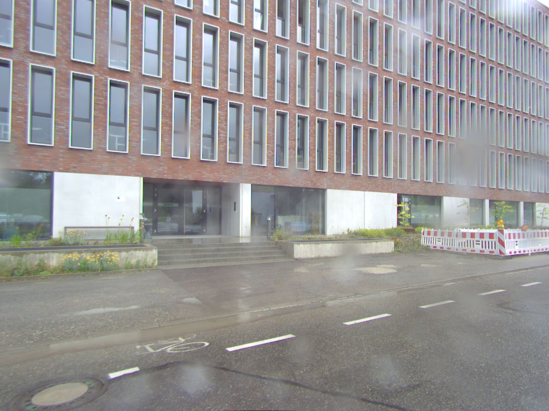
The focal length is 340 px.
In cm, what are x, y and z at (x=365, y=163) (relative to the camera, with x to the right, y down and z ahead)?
(568, -250, 2132)

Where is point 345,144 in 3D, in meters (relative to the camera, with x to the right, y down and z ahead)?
(4.26, -3.53, 20.59)

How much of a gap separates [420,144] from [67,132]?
847 inches

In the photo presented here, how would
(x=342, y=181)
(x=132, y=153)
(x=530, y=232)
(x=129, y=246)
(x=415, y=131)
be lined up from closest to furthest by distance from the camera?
(x=129, y=246) < (x=132, y=153) < (x=530, y=232) < (x=342, y=181) < (x=415, y=131)

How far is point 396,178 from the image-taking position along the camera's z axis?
74.9 ft

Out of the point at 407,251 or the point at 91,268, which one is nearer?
the point at 91,268

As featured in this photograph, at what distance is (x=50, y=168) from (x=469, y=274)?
48.2 ft

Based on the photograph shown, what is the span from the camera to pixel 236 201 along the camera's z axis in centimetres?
1690

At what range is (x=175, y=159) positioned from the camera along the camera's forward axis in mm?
15231

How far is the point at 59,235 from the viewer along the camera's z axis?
35.2 feet

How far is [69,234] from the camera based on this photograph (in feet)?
36.0

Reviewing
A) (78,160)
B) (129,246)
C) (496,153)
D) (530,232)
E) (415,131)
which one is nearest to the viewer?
(129,246)

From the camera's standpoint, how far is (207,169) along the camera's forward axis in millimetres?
15957

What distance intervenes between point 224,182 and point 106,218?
6426 millimetres

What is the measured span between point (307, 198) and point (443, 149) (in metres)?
11.1

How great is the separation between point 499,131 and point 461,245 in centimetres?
1864

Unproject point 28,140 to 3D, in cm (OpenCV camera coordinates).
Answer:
(-919, -233, 1230)

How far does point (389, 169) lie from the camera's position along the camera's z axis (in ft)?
73.5

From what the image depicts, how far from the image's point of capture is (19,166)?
12201 mm

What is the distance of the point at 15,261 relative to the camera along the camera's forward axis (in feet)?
27.7

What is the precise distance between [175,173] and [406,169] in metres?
15.8

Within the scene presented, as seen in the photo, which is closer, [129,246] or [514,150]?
[129,246]
